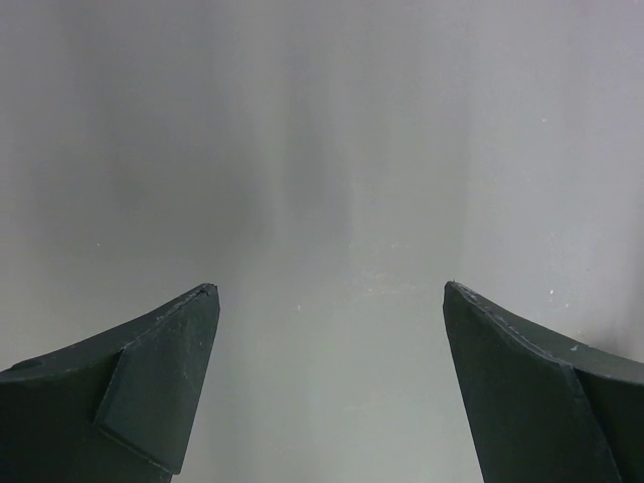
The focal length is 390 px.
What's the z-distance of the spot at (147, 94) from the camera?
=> about 19.4 cm
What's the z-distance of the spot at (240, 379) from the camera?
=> about 23.8 cm
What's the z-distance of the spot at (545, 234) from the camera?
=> about 28.6 cm
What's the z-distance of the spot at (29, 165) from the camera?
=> about 18.6 cm
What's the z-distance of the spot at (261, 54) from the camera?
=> about 20.6 cm
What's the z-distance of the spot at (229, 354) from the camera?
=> about 23.3 cm
